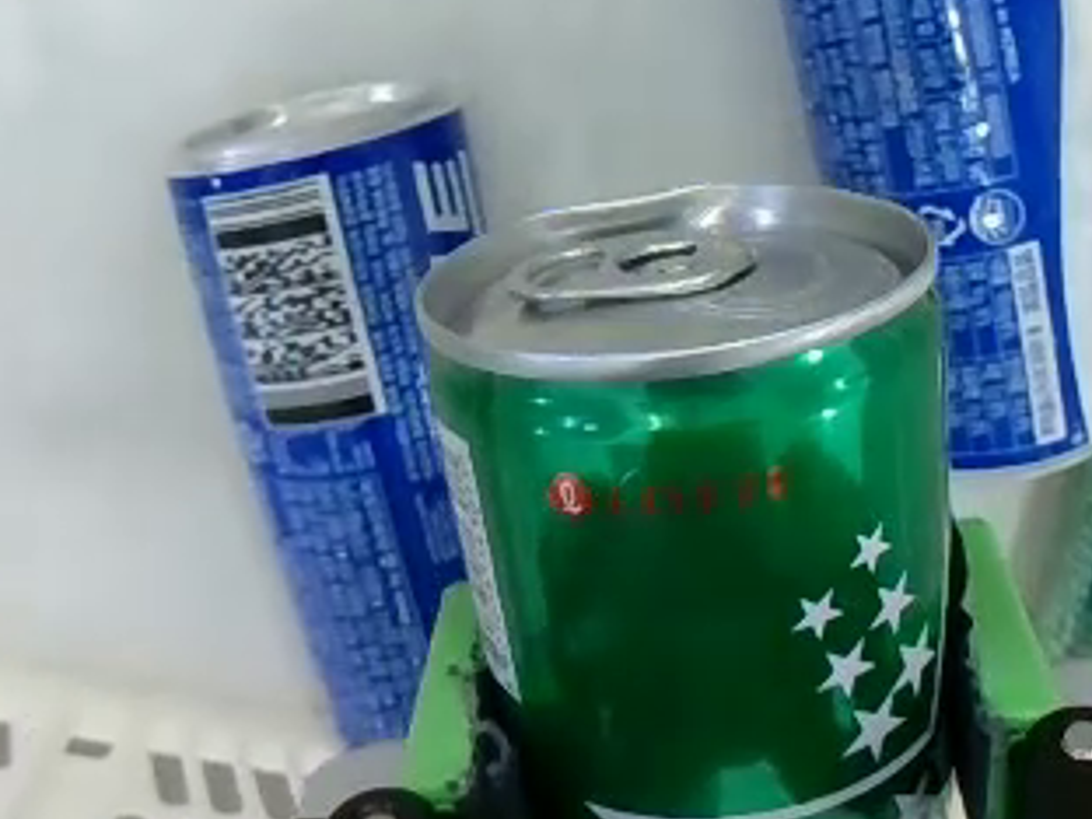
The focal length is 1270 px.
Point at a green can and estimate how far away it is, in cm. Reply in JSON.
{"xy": [691, 379], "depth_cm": 10.5}
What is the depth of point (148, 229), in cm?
23.9
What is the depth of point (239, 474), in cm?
25.4
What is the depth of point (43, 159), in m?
0.23
